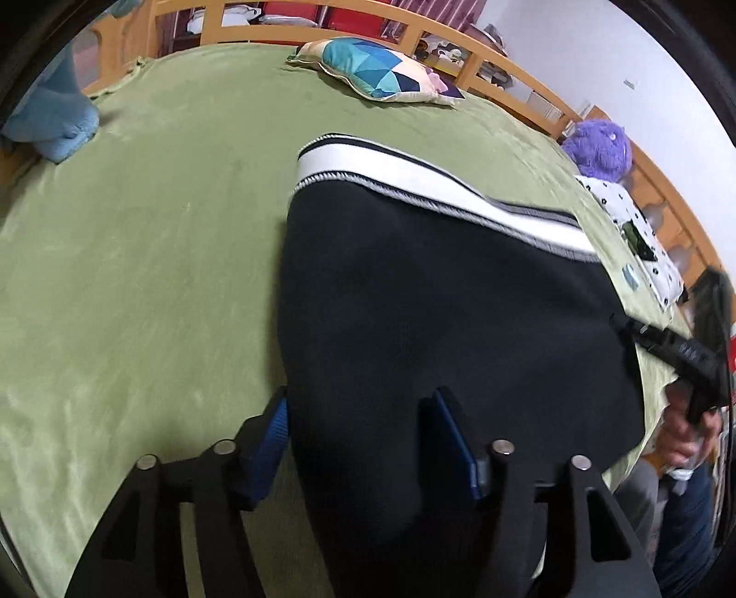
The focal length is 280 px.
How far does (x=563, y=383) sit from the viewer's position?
162 mm

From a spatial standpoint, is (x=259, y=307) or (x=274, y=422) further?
(x=259, y=307)

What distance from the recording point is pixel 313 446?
0.359ft

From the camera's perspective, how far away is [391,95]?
1.322 feet

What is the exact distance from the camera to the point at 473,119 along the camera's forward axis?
0.59m

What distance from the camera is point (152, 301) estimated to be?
0.492 ft

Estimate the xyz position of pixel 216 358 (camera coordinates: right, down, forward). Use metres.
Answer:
(-0.086, 0.023, 0.149)

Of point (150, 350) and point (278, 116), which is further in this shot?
point (278, 116)

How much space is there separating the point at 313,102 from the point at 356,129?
11.8cm

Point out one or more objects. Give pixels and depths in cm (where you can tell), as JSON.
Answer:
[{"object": "blue patterned pillow", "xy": [376, 69]}, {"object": "purple plush", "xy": [597, 147]}, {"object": "green bed cover", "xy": [138, 258], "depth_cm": 16.0}, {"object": "white striped band", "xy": [413, 184]}, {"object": "spotted white cushion", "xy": [639, 230]}, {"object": "black pants", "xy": [441, 313], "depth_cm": 16.2}]

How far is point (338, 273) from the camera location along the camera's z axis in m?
0.15

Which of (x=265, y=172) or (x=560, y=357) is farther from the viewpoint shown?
(x=265, y=172)

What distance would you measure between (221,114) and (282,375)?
38.3cm

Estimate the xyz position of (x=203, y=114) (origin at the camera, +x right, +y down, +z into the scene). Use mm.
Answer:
(-231, -295, 277)

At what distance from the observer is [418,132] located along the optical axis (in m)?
0.40

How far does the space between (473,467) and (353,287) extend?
0.349ft

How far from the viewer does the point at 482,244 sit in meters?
0.19

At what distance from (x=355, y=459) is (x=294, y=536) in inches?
2.58
